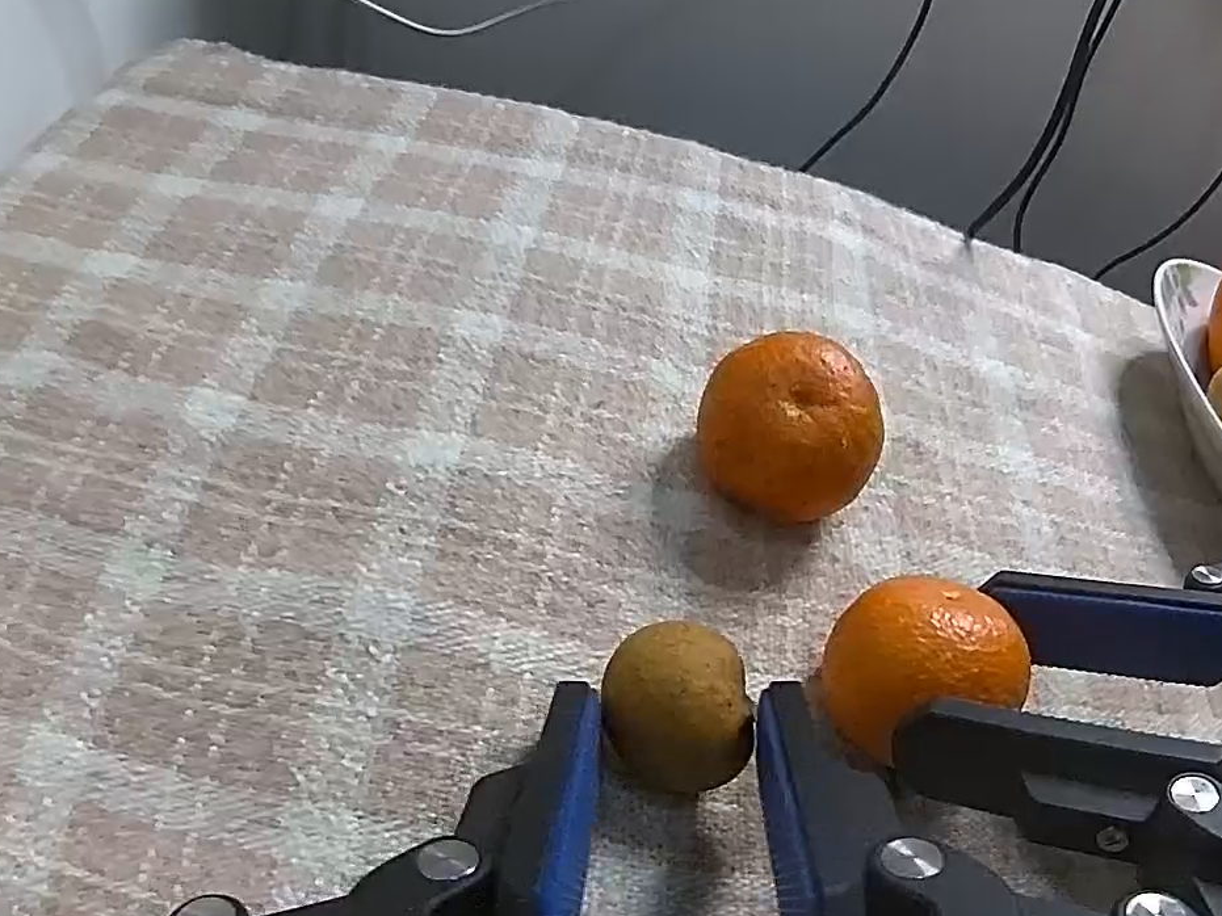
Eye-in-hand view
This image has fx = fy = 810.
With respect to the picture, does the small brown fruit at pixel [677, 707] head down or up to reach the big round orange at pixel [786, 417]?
up
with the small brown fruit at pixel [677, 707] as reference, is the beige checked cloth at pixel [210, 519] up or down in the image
up
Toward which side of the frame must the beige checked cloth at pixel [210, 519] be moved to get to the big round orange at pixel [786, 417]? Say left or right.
right
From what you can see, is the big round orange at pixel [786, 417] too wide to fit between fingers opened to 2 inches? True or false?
false
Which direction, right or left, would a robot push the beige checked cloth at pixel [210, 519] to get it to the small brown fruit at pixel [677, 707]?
right
